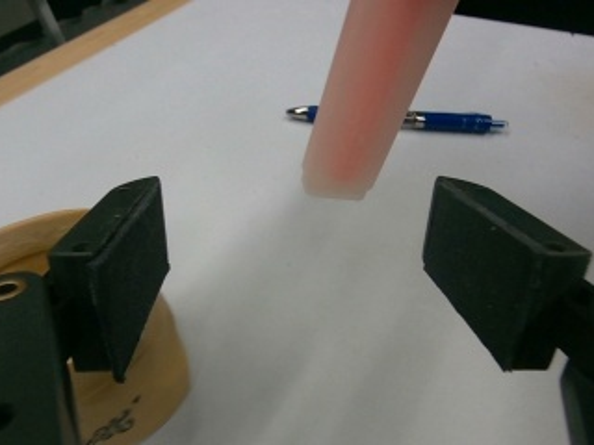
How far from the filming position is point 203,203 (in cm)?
25.2

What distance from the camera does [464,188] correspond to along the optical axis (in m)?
0.10

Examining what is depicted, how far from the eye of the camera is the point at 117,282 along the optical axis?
0.254ft

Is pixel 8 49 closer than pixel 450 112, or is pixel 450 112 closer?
pixel 450 112

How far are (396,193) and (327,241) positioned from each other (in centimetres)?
5.6

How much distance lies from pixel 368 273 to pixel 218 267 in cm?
8.1

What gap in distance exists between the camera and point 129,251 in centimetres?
8.3

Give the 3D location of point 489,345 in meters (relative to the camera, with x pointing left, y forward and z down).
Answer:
(-0.041, 0.088, 0.026)

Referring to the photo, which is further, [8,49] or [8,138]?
[8,49]

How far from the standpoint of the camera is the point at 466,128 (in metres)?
0.28

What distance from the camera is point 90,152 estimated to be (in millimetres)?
289

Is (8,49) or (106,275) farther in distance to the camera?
(8,49)

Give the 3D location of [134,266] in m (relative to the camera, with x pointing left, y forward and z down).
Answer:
(0.036, 0.086, 0.010)

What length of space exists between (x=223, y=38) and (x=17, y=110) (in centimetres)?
20.2

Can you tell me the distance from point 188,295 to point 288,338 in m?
0.06

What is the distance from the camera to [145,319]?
92 mm

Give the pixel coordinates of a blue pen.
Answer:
(407, 117)

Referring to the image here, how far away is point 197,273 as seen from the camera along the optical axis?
8.59 inches
